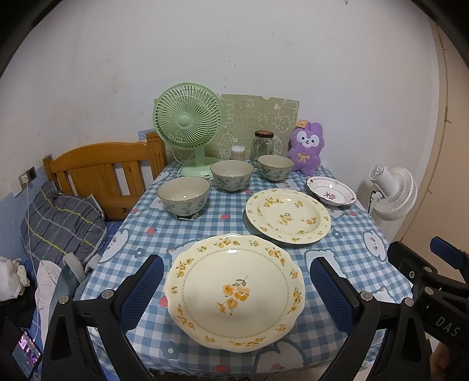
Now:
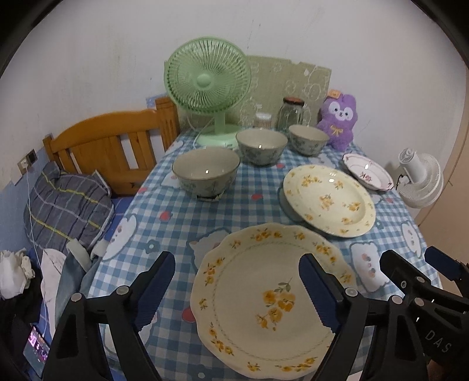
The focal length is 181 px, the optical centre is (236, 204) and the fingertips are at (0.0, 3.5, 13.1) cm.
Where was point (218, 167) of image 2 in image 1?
[194, 192]
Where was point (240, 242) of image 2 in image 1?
[206, 247]
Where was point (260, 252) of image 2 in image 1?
[222, 256]
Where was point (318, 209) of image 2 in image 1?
[277, 224]
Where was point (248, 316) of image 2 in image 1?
[210, 303]
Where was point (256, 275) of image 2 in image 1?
[218, 272]
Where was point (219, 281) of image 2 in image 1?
[188, 276]
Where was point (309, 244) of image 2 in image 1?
[263, 250]
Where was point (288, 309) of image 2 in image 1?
[243, 299]
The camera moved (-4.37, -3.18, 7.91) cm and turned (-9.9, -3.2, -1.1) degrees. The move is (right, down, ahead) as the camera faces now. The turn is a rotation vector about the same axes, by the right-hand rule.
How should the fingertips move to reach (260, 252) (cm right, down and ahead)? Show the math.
Same point in image 1: (222, 256)
Lens distortion: small
With the camera's turn undone = (222, 256) rotated by (9.9, 3.2, 1.1) degrees = (232, 223)
Shift in y = 223 - 252 = -29 px
Pixels from centre = 223 - 204 = 19 px
Depth = (focal length * move down - pixels from centre * move ahead) / shift = (181 * (-3.18) - 19 * 7.91) / (-29) = (-575.58 - 150.29) / (-29) = -725.87 / (-29) = 25.0 cm
Right of the camera ~ 3.4 cm
Down from the camera ~ 6.9 cm
From the fingertips = (right, down, depth) - fingertips = (3.4, 6.9, 25.0) - (0.0, 3.5, 13.1) = (3.4, 3.4, 11.9) cm
Between the fingers? no
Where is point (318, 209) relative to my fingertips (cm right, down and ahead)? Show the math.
Same point in image 1: (277, 224)
Lens distortion: too large to triangulate
Estimated depth ~ 32.5 cm
Right of the camera ~ 15.9 cm
Down from the camera ~ 0.8 cm
From the fingertips = (right, down, depth) - fingertips = (15.9, 0.8, 32.5) - (0.0, 3.5, 13.1) = (15.9, -2.7, 19.4) cm
Between the fingers? no
